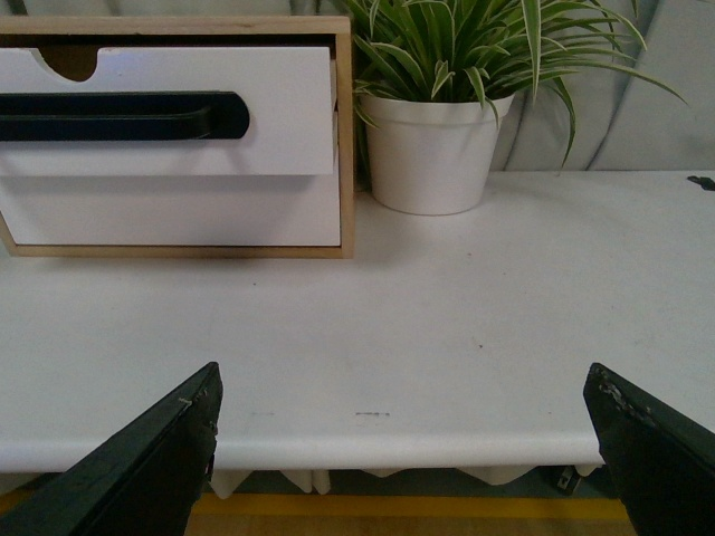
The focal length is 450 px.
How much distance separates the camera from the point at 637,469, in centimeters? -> 8.4 centimeters
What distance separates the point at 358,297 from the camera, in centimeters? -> 39.1 centimeters
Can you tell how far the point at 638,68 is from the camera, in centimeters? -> 56.5 centimeters
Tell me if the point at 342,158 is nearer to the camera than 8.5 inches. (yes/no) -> no
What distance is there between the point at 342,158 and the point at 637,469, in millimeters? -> 344 millimeters
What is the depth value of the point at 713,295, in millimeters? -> 392 millimeters
